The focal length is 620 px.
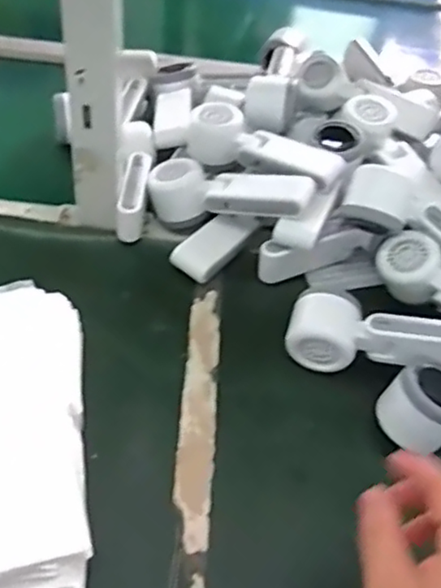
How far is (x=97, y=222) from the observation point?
0.60 metres

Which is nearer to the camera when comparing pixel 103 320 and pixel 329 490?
pixel 329 490

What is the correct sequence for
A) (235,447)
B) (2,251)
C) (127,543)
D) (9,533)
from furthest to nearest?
(2,251)
(235,447)
(127,543)
(9,533)

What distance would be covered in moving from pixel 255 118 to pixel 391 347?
30.0cm

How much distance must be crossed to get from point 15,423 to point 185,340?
6.46 inches

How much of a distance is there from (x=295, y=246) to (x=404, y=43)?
843 millimetres

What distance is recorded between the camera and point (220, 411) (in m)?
0.52

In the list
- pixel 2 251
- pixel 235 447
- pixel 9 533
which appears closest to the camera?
pixel 9 533

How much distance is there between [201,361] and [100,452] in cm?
11.5

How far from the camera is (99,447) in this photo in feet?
1.59

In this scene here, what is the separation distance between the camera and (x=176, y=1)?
112.7cm

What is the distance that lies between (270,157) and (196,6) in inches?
27.09

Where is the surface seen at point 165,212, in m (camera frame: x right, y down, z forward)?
(-0.056, -0.084, 0.625)

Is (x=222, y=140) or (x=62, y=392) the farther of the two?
(x=222, y=140)

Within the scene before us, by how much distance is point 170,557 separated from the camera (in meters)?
0.44

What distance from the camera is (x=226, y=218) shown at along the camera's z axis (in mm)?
625

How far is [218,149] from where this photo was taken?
2.074 feet

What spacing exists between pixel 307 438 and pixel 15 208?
0.37m

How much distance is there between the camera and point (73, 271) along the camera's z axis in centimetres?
57.5

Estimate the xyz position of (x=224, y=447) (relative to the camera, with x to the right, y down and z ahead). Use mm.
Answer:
(3, 120, 502)

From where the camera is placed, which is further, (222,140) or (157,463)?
(222,140)

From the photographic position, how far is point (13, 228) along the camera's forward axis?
588 millimetres

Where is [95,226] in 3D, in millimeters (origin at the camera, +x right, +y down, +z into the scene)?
(-124, -67, 609)
